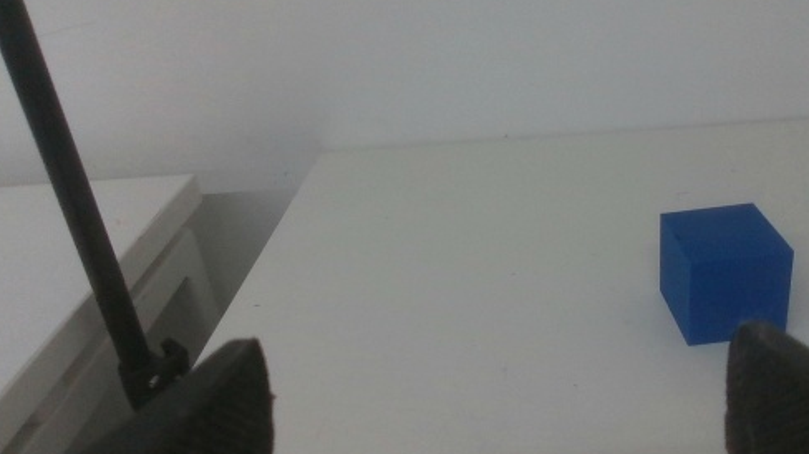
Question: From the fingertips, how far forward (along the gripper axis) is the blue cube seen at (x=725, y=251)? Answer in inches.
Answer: Around 9.1 in forward.

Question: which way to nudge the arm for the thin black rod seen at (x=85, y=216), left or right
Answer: From what I can see, left.

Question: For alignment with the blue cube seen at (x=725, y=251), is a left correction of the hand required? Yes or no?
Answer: No

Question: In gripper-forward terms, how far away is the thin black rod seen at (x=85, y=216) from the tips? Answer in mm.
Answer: Around 318 mm forward.

